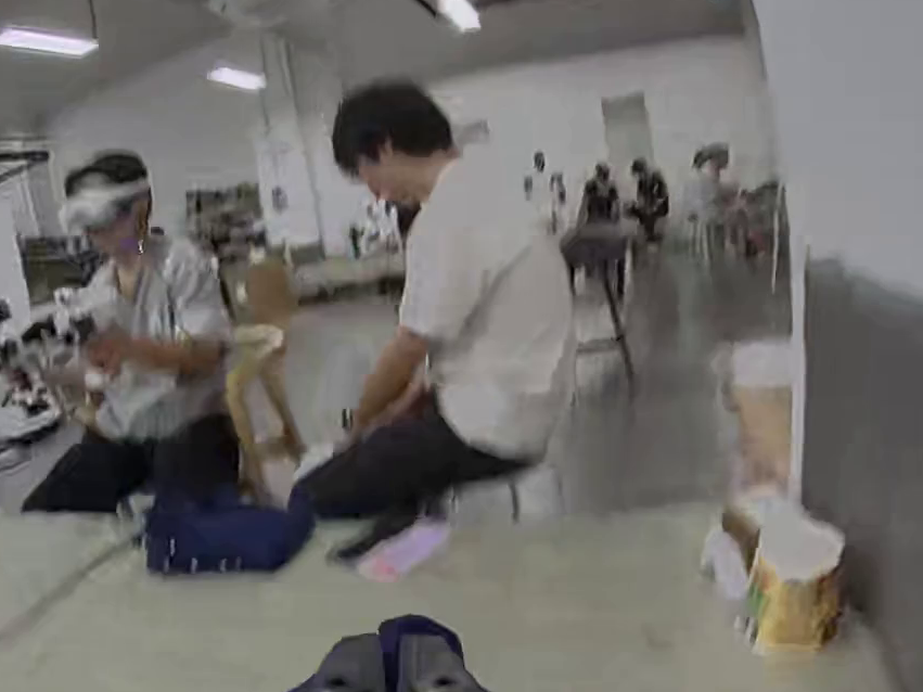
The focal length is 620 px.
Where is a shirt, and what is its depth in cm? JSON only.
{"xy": [491, 302], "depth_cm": 107.3}
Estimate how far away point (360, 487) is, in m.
1.149
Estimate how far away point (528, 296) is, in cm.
108.1
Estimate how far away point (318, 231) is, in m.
9.109
